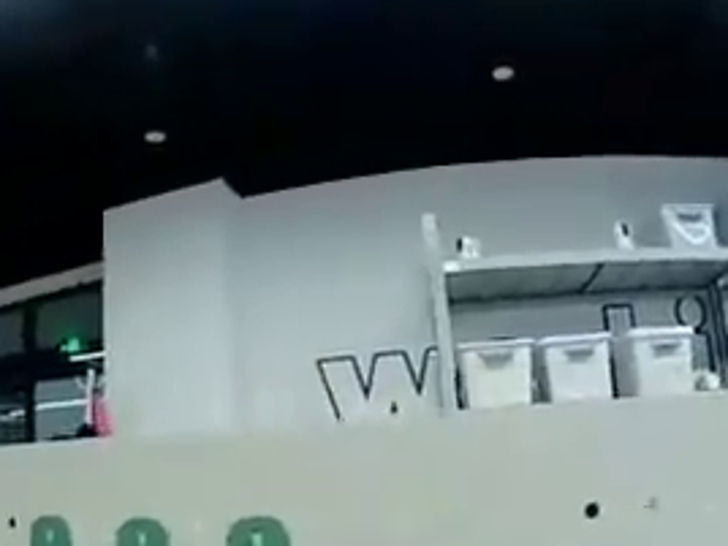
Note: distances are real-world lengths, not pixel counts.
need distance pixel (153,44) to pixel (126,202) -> 3.8ft
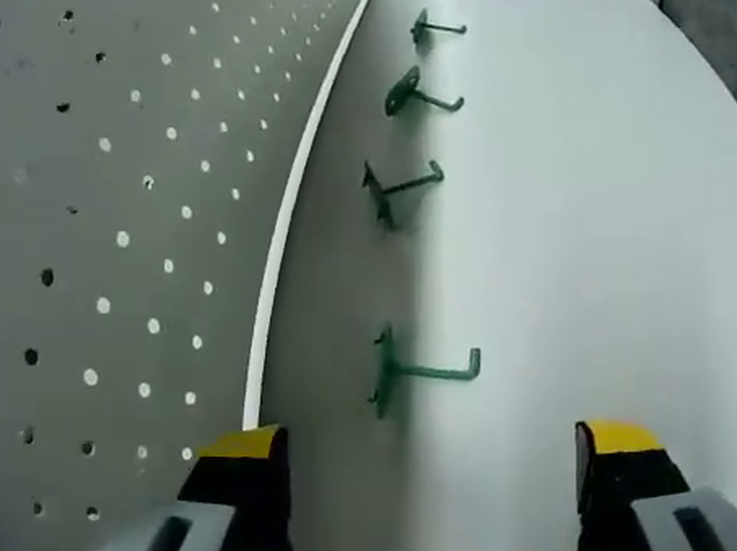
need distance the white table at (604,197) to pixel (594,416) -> 0.4ft
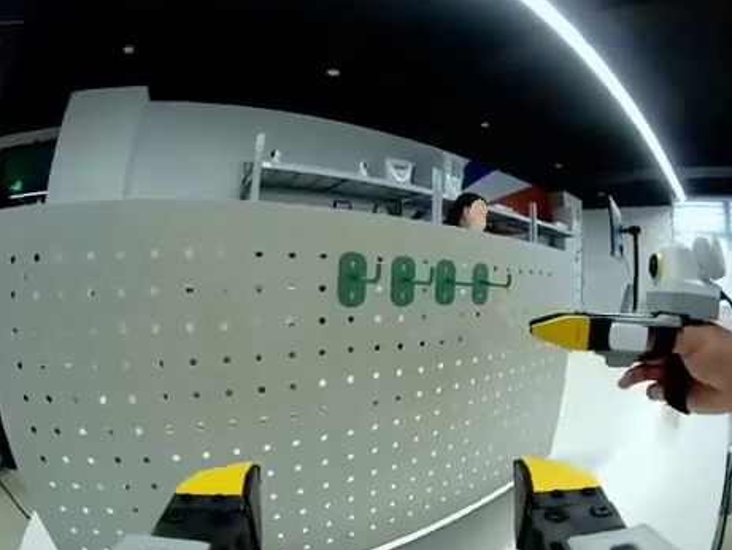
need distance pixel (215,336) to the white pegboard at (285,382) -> 0.2ft
